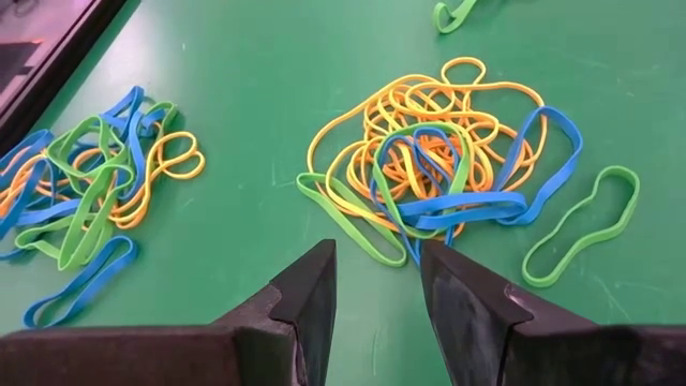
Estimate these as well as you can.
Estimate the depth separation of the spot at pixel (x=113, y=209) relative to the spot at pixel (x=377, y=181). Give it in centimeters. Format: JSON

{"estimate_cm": 4.6}

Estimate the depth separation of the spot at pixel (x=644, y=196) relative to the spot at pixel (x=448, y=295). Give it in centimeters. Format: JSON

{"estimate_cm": 8.7}

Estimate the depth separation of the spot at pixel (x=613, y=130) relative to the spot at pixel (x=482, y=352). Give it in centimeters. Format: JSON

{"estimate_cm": 12.2}

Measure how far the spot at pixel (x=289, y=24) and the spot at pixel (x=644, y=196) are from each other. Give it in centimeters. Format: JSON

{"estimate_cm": 27.8}

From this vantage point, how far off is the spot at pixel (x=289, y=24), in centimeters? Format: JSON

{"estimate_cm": 29.8}

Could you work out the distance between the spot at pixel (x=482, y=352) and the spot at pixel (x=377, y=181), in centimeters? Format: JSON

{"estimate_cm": 12.6}

